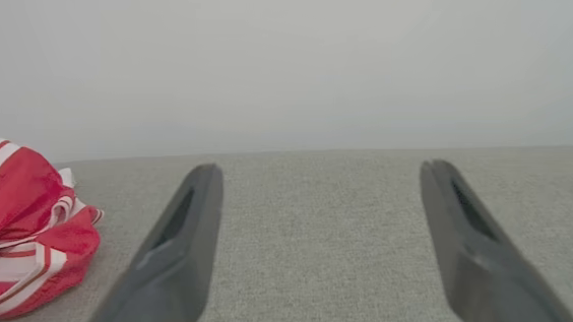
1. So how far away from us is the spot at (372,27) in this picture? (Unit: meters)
0.569 meters
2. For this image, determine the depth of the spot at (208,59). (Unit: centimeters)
57.7 centimeters
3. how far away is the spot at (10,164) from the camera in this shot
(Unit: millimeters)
342 millimeters
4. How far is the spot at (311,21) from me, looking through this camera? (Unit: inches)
22.1 inches
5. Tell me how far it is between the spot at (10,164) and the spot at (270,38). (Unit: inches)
12.3 inches
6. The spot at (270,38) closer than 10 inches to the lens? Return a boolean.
false
